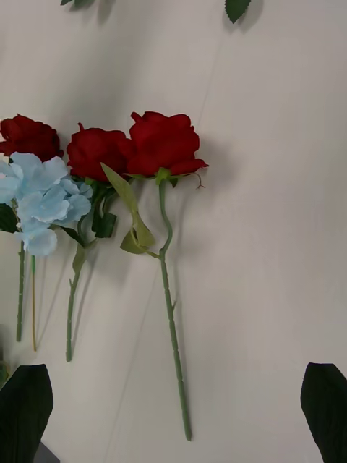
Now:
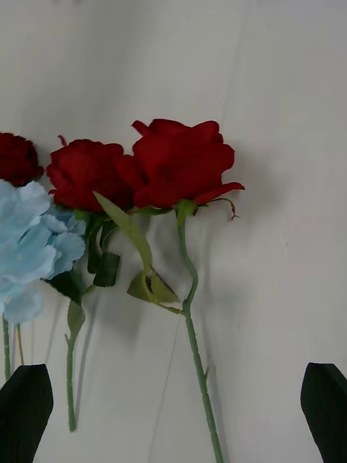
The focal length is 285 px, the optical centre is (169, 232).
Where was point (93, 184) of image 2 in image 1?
[100, 159]
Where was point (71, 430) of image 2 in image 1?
[68, 360]
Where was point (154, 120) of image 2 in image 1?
[145, 112]
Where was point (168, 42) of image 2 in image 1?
[165, 59]
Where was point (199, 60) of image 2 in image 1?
[185, 74]
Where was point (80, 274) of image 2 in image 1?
[85, 233]
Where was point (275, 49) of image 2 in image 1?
[238, 69]
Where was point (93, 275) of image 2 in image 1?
[95, 232]
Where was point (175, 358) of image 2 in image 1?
[152, 297]
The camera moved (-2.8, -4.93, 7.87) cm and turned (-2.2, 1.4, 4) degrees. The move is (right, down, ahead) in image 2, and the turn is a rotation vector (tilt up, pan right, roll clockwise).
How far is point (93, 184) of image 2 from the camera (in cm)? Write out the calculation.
Match in image 1: (100, 159)
Lens distortion: small
Corrected for the turn = (100, 159) rotated by (2.2, -1.4, -4) degrees = (86, 152)
Disparity in y = 152 - 184 = -32 px
Pixels from centre = 152 - 232 = -80 px
Depth = (focal length * move down - pixels from centre * move ahead) / disparity = (285 * (-4.93) - (-80) * 7.87) / (-32) = (-1405.05 - (-629.6)) / (-32) = -775.45 / (-32) = 24.2 cm
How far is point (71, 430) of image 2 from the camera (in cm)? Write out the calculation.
Match in image 1: (68, 360)
Lens distortion: too large to triangulate
Depth ~ 31.2 cm
